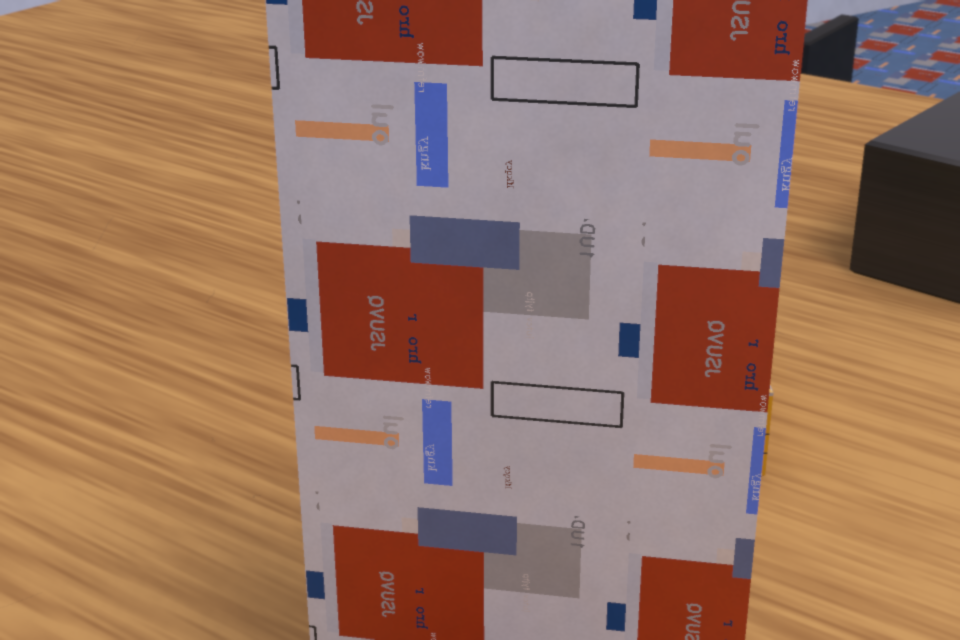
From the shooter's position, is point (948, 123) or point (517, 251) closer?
point (517, 251)

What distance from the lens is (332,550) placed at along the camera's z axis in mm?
278

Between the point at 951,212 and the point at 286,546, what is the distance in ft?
0.859

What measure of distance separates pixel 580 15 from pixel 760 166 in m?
0.037

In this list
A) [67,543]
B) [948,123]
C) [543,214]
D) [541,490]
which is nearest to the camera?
[543,214]

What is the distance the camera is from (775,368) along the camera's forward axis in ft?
1.529

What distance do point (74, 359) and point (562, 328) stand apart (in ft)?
0.883

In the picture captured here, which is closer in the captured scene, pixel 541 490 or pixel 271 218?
pixel 541 490

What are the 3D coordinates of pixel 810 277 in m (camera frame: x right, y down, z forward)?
(0.121, -0.016, 0.529)

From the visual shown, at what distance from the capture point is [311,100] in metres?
0.238

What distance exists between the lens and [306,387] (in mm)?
262

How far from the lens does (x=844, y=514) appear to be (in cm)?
39.1

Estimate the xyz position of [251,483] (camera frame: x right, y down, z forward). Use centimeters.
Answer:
(-6.4, 4.6, 40.6)

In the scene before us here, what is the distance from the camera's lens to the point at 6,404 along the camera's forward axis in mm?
447

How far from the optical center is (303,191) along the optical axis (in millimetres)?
245

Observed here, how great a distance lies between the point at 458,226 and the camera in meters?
0.243

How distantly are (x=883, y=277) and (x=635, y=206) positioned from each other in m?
0.311

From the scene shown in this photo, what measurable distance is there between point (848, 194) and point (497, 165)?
1.302 ft

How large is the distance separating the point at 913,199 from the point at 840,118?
7.72 inches

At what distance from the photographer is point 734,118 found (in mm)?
226

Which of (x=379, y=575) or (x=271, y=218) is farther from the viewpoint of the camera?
(x=271, y=218)

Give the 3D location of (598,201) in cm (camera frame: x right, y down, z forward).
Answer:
(1.9, -1.9, 23.7)

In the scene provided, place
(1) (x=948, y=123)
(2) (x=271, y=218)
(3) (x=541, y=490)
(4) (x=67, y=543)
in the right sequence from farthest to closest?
(2) (x=271, y=218)
(1) (x=948, y=123)
(4) (x=67, y=543)
(3) (x=541, y=490)
